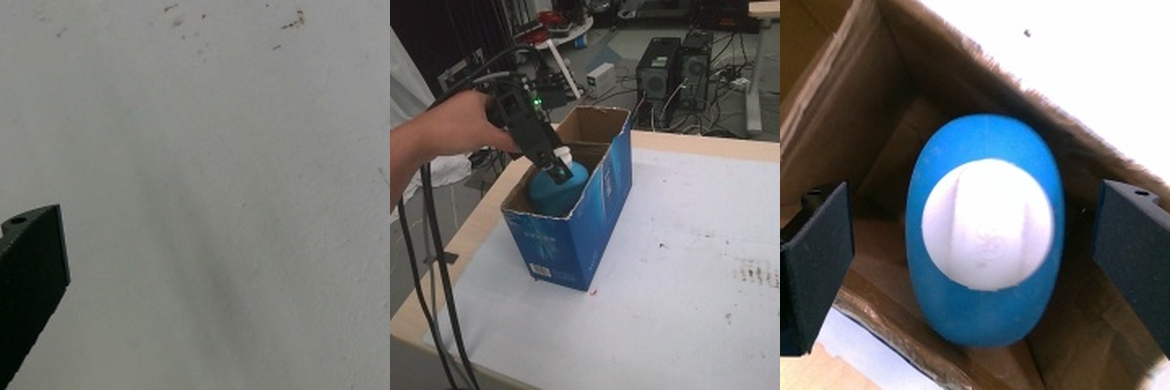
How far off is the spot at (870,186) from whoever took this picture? 0.272 metres
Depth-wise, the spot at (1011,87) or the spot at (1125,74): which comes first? the spot at (1011,87)
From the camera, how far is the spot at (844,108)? 0.151 metres
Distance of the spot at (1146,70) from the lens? 0.283 metres
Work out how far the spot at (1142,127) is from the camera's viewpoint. 0.284 metres
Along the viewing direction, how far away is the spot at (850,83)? 0.142 metres
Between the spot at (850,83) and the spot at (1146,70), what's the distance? 0.235 metres
